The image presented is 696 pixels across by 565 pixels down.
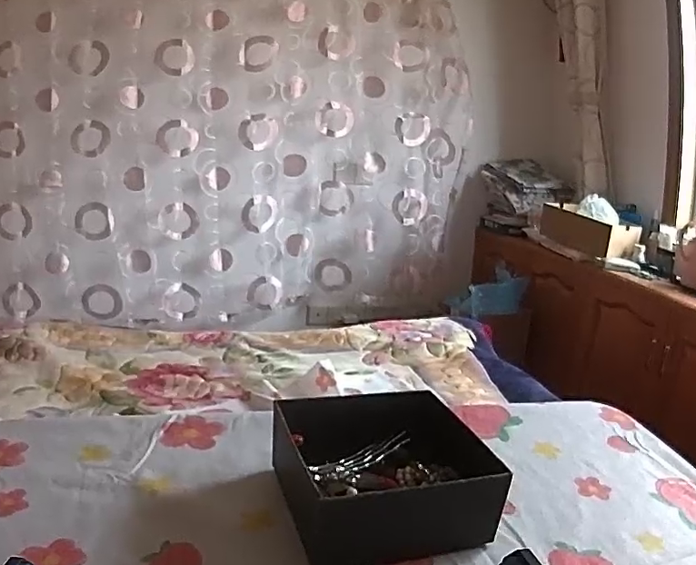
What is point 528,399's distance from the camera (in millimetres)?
1241

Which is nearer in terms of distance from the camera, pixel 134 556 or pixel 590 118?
pixel 134 556

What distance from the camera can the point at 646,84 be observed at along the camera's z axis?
6.305 ft

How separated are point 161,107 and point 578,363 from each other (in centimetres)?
175.3

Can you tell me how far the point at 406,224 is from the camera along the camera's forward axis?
233.1 centimetres

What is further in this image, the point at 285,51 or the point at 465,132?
the point at 465,132

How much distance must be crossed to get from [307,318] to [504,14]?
1.658 m

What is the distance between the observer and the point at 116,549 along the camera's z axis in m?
0.294

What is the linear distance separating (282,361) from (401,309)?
3.809 ft

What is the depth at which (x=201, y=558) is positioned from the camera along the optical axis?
29.9 cm

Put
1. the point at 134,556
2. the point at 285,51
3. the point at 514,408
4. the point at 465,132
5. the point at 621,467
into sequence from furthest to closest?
the point at 465,132, the point at 285,51, the point at 514,408, the point at 621,467, the point at 134,556

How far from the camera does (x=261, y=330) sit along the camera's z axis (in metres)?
2.274

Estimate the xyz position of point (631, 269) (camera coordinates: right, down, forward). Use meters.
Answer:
(0.960, -0.087, 1.733)

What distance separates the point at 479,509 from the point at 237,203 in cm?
193.7

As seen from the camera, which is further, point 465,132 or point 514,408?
point 465,132

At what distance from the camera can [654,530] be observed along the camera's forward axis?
1.160 ft

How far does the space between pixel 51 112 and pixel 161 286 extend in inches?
32.45

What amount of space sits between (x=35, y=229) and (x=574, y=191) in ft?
7.141

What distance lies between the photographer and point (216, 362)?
130.8cm

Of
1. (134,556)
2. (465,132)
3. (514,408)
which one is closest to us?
(134,556)

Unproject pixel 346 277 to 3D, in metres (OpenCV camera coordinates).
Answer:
(-0.005, -0.021, 2.320)

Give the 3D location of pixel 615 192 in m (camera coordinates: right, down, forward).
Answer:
(1.125, -0.425, 2.156)

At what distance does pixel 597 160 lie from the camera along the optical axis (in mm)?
2137
